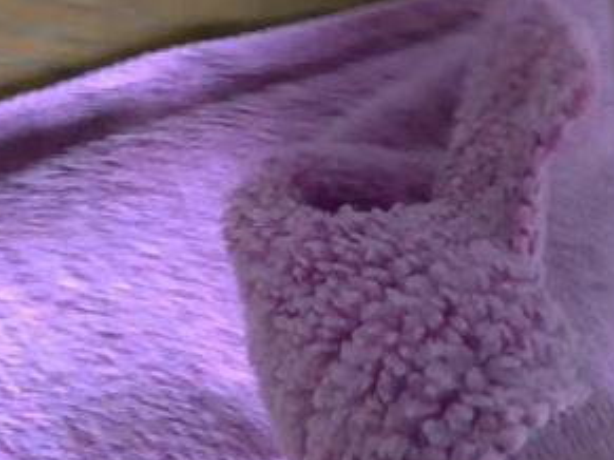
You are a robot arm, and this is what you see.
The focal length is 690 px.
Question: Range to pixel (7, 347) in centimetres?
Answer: 15.4 cm

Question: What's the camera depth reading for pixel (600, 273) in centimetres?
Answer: 16.7 cm

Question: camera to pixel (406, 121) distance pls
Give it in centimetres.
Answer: 14.8 cm

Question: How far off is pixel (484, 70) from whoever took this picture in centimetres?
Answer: 14.4 cm

